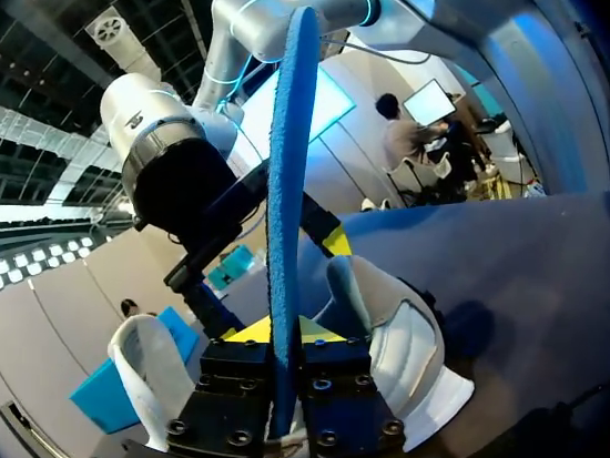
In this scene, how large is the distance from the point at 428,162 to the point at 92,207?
7221mm

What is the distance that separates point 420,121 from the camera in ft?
6.985

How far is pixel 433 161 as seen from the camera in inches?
67.65

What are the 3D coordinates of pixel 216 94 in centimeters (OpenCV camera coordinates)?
(-21.7, -34.1, 49.3)

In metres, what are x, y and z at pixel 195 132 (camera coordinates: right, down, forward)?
(-0.067, -0.061, 0.126)

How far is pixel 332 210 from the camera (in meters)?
2.178

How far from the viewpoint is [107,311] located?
1.617 metres

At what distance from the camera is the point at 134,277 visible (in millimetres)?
2051

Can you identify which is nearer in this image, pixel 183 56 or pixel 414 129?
pixel 414 129

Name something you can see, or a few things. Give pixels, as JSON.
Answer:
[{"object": "insole", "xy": [291, 155]}]

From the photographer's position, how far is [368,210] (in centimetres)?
183.3

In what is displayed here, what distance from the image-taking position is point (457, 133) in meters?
1.750

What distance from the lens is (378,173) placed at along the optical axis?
6.431 ft

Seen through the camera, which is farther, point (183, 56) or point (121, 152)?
point (183, 56)

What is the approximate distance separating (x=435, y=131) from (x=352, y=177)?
0.898 metres

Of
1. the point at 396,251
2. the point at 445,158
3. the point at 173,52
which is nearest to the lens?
the point at 396,251

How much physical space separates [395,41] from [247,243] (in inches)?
85.45

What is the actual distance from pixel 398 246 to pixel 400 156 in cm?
166.8
